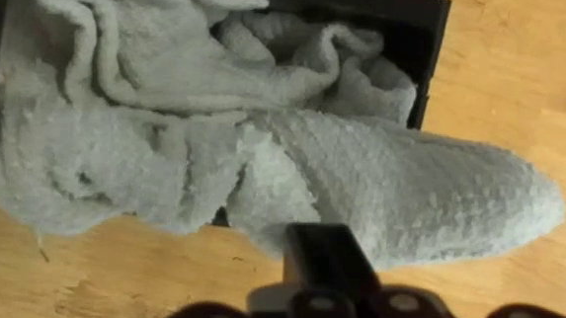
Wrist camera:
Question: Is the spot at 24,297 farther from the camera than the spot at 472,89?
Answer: no

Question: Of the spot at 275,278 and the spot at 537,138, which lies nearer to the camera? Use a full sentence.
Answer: Looking at the spot at 275,278 and the spot at 537,138, what sits nearer the lens is the spot at 275,278.

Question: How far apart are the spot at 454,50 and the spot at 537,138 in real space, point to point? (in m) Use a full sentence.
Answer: Measured point to point, the spot at 454,50 and the spot at 537,138 are 0.079 metres apart.

